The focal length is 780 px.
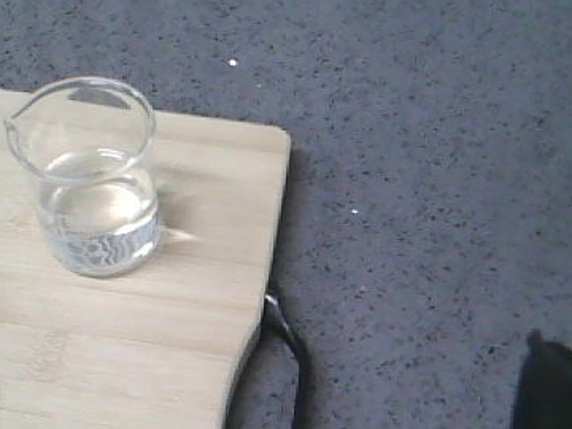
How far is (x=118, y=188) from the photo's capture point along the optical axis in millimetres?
258

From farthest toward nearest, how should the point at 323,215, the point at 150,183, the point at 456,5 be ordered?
the point at 456,5 → the point at 323,215 → the point at 150,183

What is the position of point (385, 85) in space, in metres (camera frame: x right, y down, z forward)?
(0.051, -0.067, 0.402)

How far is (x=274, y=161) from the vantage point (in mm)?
337

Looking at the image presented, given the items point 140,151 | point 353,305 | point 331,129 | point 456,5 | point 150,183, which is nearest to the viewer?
point 140,151

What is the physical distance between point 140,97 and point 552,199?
0.20 meters

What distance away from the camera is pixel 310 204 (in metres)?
0.35

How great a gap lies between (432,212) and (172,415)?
0.15 metres

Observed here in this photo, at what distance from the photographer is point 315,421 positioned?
28.3 centimetres

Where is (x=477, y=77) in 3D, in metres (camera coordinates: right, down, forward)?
(0.100, -0.072, 0.410)

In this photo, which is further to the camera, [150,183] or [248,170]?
[248,170]

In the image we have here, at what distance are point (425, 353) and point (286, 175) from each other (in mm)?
99

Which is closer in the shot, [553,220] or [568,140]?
[553,220]

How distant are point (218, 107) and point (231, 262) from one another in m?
0.11

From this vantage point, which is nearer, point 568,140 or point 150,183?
point 150,183

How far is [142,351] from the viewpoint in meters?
0.28

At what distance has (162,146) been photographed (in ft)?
1.11

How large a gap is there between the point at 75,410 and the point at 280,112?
182mm

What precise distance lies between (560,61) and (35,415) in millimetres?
320

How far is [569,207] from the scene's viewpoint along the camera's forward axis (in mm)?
357

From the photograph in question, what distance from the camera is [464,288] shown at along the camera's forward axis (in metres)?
0.33

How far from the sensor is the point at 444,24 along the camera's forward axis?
437 millimetres

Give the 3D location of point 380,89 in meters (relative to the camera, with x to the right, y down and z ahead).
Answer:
(0.049, -0.064, 0.399)
